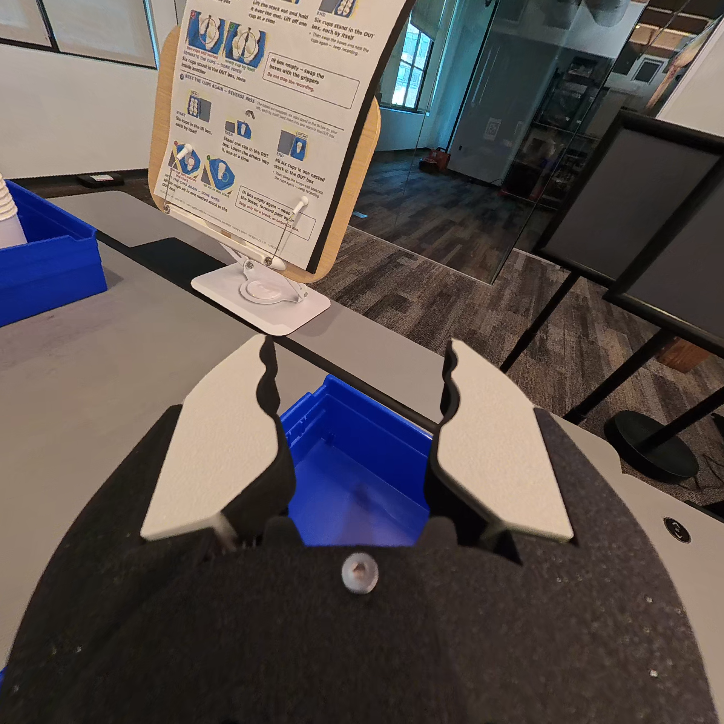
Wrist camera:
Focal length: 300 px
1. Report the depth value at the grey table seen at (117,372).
about 39.5cm
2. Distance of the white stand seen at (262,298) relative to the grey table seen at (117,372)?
about 25.0cm
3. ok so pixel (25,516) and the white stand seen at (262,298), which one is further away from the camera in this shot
the white stand seen at (262,298)
